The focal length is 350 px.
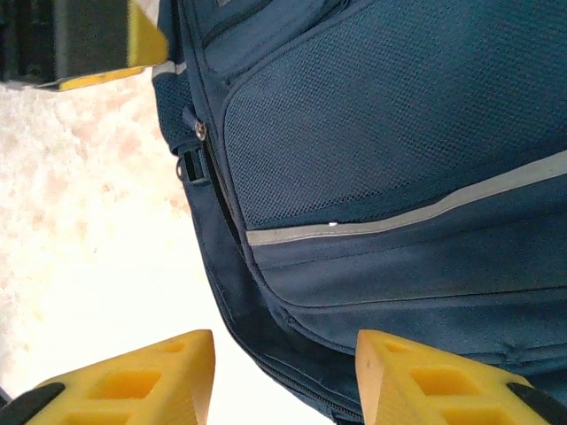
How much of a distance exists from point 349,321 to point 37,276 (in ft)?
1.24

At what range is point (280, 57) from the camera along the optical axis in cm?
20.1

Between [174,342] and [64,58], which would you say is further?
[64,58]

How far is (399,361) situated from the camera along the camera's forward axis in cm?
7.2

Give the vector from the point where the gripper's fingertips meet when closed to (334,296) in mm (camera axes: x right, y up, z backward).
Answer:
(28, -10, -104)

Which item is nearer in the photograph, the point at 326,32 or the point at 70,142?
the point at 326,32

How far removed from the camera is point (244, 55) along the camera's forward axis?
0.733 feet

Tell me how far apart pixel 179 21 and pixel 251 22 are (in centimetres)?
8.2

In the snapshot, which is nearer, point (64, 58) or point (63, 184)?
point (64, 58)

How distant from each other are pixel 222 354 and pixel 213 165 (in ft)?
0.51

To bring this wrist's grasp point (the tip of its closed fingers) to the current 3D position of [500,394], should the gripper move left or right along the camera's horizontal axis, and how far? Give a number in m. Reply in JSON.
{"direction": "right", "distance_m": 0.038}

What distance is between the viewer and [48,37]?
173mm

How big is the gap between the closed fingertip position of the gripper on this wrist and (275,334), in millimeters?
138

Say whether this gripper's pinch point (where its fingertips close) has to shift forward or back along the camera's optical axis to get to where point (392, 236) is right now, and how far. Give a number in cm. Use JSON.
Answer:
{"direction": "forward", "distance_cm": 8.4}

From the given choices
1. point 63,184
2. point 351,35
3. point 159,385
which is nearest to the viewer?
point 159,385

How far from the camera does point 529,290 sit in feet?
0.48

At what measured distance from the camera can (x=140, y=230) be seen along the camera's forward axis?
0.34 meters

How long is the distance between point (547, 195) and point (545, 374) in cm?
8.0

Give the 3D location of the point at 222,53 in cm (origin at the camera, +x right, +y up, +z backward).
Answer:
(-4.1, 11.1, -23.6)

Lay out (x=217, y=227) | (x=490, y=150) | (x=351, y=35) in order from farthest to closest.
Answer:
(x=217, y=227) > (x=351, y=35) > (x=490, y=150)

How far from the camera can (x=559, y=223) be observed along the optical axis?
0.461ft

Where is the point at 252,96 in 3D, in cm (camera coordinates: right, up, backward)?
(-1.9, 7.2, -20.8)

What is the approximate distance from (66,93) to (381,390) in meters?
0.49

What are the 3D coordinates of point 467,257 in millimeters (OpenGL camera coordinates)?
(85, -19, -161)

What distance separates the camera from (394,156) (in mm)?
170

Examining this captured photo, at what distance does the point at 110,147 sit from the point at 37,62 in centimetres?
21.2

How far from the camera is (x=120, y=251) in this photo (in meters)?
0.35
